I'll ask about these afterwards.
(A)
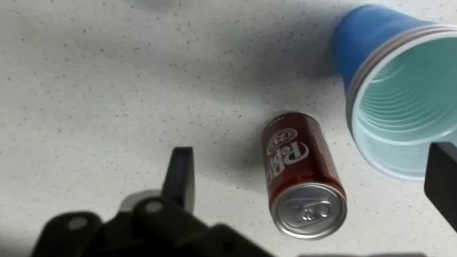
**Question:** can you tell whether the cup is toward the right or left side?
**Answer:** Right

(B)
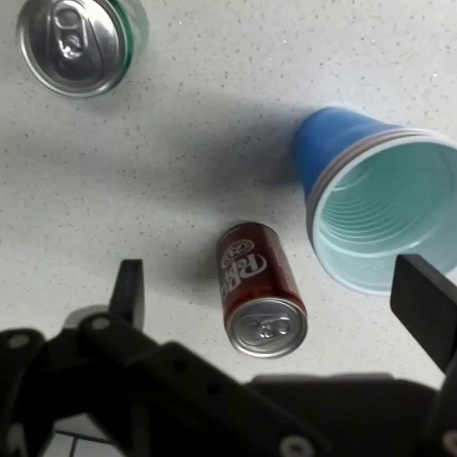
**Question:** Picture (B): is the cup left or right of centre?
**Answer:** Right

